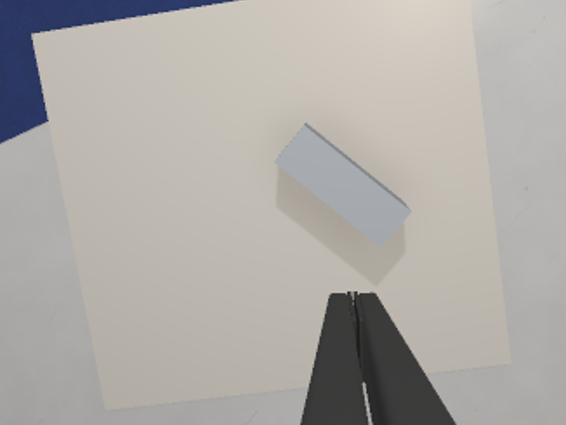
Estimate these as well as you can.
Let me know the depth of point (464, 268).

The z-distance from the camera to point (464, 268) is 0.426 m.

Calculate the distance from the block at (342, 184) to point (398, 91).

A straight line from the block at (342, 184) to point (398, 91) would be 0.104 m long.

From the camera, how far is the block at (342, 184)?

Along the camera's viewing axis, the block at (342, 184) is 0.375 m out.

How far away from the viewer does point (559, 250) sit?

Point (559, 250) lies at roughly 0.415 m from the camera.

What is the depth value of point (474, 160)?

Point (474, 160) appears at a camera distance of 0.399 m.

